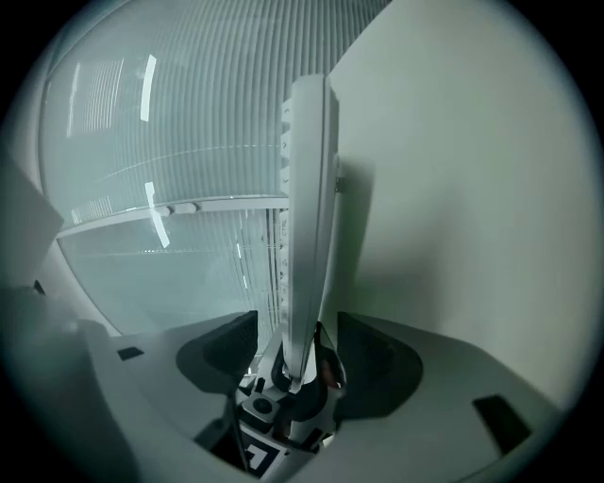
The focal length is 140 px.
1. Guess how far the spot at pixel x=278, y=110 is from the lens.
29.2 centimeters
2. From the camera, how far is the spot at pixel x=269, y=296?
57.3 centimeters
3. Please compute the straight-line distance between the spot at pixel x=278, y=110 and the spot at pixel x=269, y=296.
64.5 centimeters
